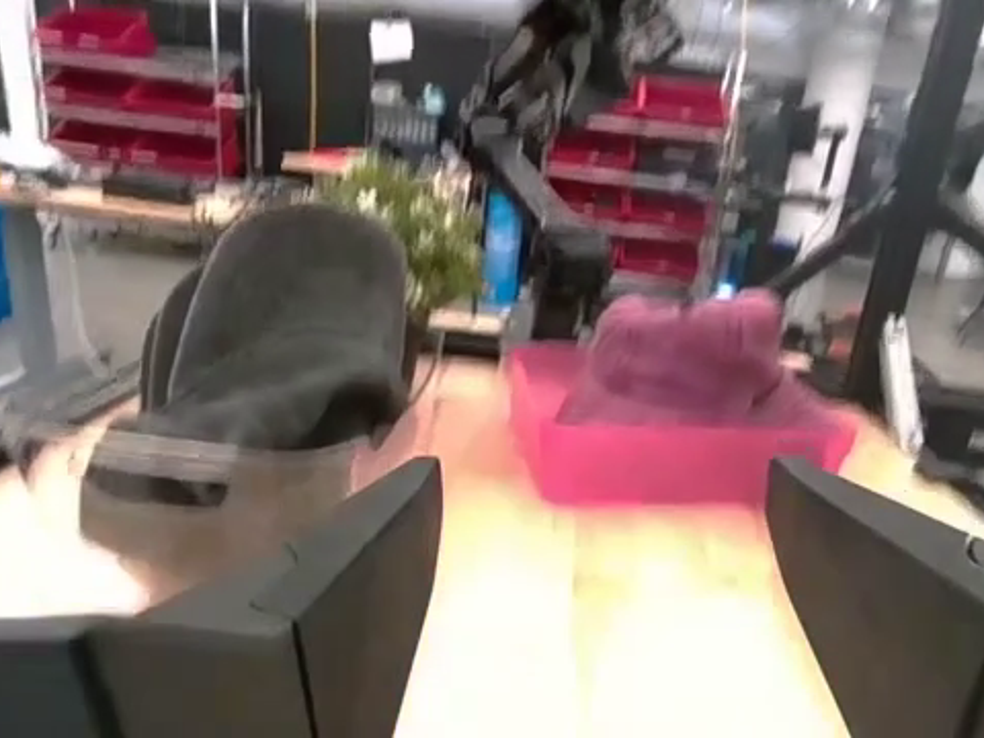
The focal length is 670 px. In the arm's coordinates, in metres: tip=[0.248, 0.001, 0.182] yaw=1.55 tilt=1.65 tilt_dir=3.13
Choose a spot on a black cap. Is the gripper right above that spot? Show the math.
Black cap: at (288, 308)
Where the gripper would land: below the picture
Offset right in the picture ≈ -0.158 m
Offset up in the picture ≈ 0.272 m
Picture right, in the arm's axes = (cos(yaw), sin(yaw)) = (cos(1.55), sin(1.55)) = (0.021, 1.000)
Picture up, in the arm's axes = (-sin(yaw), cos(yaw)) = (-1.000, 0.021)
Move = offset right × picture right + offset up × picture up = -0.158 × (0.021, 1.000) + 0.272 × (-1.000, 0.021) = (-0.275, -0.152) m
Goal = tip + move = (0.248, 0.001) + (-0.275, -0.152) = (-0.027, -0.151) m
Distance to move = √((-0.275)² + (-0.152)²) = 0.314 m
Lined up (within 0.02 m)? 0.314 ≥ 0.02, so no
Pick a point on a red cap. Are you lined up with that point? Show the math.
Red cap: at (667, 351)
Where the gripper would land: below the picture
Offset right in the picture ≈ 0.085 m
Offset up in the picture ≈ 0.391 m
Picture right, in the arm's axes = (cos(yaw), sin(yaw)) = (cos(1.55), sin(1.55)) = (0.021, 1.000)
Picture up, in the arm's axes = (-sin(yaw), cos(yaw)) = (-1.000, 0.021)
Move = offset right × picture right + offset up × picture up = 0.085 × (0.021, 1.000) + 0.391 × (-1.000, 0.021) = (-0.389, 0.093) m
Goal = tip + move = (0.248, 0.001) + (-0.389, 0.093) = (-0.141, 0.094) m
Distance to move = √((-0.389)² + 0.093²) = 0.400 m
Lined up (within 0.02 m)? 0.400 ≥ 0.02, so no
